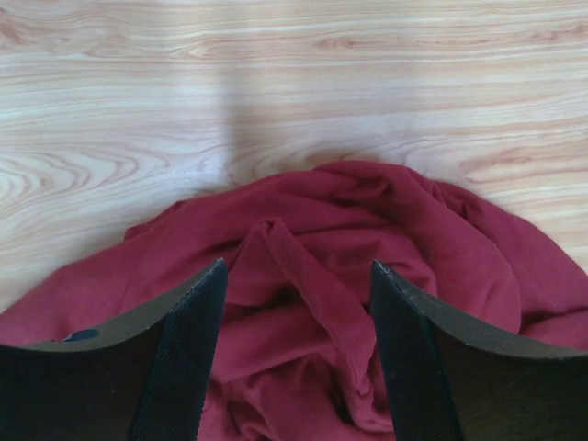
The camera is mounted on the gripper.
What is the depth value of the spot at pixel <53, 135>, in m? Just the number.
0.204
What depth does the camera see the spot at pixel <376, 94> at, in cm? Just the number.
21.6
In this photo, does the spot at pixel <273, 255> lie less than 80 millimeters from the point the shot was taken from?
no
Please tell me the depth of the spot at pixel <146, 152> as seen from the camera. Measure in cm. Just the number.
21.2
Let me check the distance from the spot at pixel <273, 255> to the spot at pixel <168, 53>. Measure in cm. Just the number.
12.8
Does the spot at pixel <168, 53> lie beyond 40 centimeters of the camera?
no
